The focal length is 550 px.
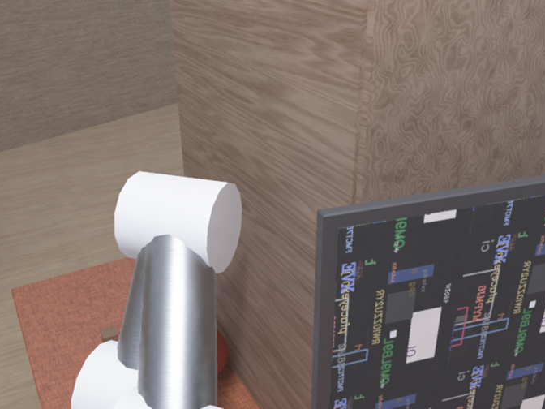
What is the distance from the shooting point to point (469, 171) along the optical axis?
43.6 cm

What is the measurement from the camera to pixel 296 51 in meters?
0.419

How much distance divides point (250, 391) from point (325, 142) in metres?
0.397

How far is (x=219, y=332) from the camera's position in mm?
713

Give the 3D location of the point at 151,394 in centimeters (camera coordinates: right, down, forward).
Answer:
(-8.8, 13.9, 39.8)

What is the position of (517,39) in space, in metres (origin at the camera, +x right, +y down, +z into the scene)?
(0.176, -0.118, 0.406)

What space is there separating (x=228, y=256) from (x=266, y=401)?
0.236 metres

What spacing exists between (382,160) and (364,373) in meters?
0.143

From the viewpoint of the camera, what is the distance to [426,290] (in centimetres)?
32.7

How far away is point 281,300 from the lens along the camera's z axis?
54.1 cm

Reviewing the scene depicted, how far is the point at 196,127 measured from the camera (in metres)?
0.652

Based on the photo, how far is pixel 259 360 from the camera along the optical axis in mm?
634

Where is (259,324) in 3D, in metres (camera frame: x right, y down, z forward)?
(-0.014, 0.132, 0.607)

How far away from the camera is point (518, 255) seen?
0.338 meters

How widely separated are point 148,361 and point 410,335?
0.637ft

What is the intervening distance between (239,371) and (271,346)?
136mm

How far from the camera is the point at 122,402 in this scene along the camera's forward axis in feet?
1.308

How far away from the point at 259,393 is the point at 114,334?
0.763ft
